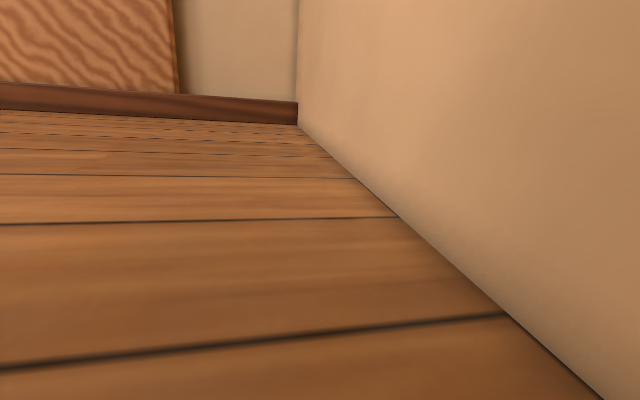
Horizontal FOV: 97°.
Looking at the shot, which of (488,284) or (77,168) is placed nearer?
(488,284)

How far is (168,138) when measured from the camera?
0.61 meters

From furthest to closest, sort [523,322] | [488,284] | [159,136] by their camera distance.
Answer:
[159,136] > [488,284] > [523,322]

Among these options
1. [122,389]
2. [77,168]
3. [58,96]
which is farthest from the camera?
[58,96]

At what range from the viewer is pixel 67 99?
2.835 ft

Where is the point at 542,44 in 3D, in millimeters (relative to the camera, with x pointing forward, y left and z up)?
(149, -116, 81)

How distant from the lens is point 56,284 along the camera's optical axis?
16.5cm

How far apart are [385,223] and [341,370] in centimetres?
17.1

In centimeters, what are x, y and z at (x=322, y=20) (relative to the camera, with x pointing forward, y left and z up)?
(64.0, -0.6, 40.2)

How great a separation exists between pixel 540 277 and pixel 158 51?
107.6 centimetres

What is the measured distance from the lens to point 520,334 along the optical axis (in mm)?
155

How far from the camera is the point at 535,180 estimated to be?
0.15 meters

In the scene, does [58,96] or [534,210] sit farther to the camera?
[58,96]

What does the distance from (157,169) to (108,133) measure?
0.34m

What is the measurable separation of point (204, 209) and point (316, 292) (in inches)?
6.27

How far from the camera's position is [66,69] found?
0.85 meters

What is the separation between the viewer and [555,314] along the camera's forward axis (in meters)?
0.14

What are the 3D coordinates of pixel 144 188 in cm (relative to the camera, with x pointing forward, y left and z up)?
(32.1, 19.7, 1.3)

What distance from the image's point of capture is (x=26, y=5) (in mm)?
782

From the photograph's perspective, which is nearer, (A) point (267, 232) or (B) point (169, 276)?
(B) point (169, 276)

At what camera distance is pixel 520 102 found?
0.530 ft

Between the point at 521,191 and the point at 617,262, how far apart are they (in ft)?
0.18

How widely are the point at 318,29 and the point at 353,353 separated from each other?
0.73 meters
